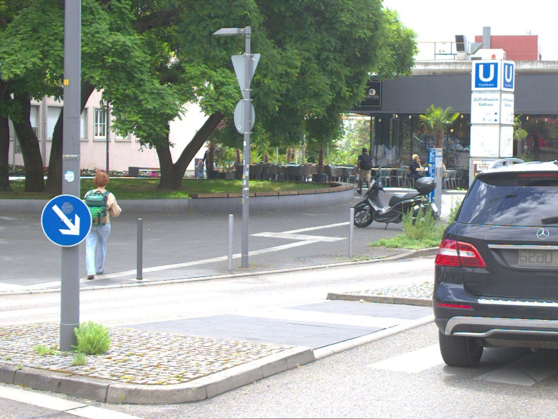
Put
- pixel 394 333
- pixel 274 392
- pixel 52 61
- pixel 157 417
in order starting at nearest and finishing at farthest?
pixel 157 417
pixel 274 392
pixel 394 333
pixel 52 61

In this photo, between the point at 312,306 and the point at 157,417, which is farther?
the point at 312,306

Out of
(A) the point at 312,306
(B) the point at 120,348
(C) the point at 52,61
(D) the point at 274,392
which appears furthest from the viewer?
(C) the point at 52,61

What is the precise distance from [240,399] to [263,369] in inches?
28.6

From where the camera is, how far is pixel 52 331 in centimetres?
1141

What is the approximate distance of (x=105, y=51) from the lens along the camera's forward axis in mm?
25548

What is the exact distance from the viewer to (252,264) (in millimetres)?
20379

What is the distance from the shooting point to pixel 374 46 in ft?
105

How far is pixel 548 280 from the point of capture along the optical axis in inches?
341

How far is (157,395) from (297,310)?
6576mm

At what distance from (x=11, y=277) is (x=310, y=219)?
13648 millimetres

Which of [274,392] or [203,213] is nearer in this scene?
[274,392]

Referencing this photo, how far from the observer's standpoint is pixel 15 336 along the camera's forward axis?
10976 mm

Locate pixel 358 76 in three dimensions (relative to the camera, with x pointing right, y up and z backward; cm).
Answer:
(209, 346, -3135)

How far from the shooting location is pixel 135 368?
9158mm

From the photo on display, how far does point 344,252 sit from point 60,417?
15666 millimetres

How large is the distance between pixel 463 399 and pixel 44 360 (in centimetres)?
332

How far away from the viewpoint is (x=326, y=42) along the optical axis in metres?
30.3

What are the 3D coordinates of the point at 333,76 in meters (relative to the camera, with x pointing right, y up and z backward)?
(1.38, 3.32, -30.16)

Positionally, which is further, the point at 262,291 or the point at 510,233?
the point at 262,291

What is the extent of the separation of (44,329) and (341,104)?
20.4m

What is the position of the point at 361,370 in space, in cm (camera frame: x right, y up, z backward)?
(70, -135, -1012)

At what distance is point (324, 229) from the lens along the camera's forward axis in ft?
91.8
